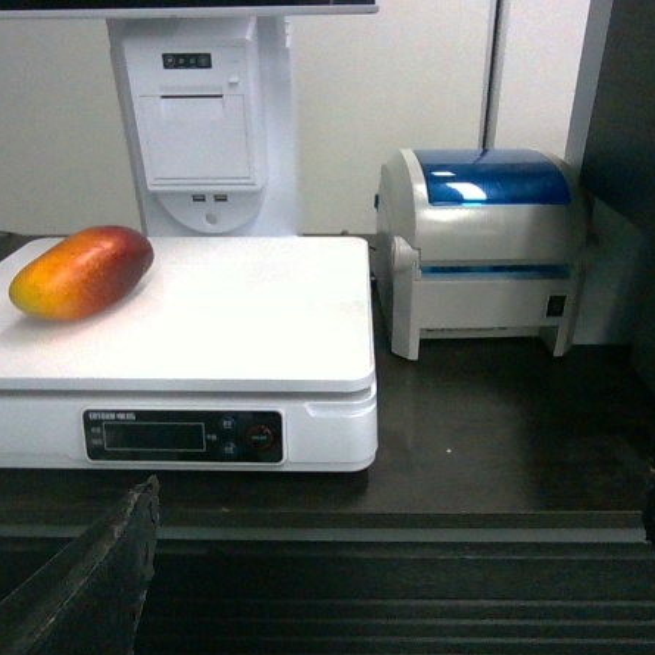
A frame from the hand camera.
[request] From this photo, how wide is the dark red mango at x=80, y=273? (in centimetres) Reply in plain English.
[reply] The true width of the dark red mango at x=80, y=273 is 5.9 centimetres.
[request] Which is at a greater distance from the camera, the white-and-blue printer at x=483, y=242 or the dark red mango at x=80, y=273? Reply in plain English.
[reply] As for the white-and-blue printer at x=483, y=242 and the dark red mango at x=80, y=273, the farther away is the white-and-blue printer.
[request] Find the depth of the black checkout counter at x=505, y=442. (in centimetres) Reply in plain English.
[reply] The black checkout counter at x=505, y=442 lies at roughly 46.5 centimetres from the camera.
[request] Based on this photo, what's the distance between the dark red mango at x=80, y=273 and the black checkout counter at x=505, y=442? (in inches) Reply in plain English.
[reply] As the crow flies, the dark red mango at x=80, y=273 to the black checkout counter at x=505, y=442 is 13.5 inches.
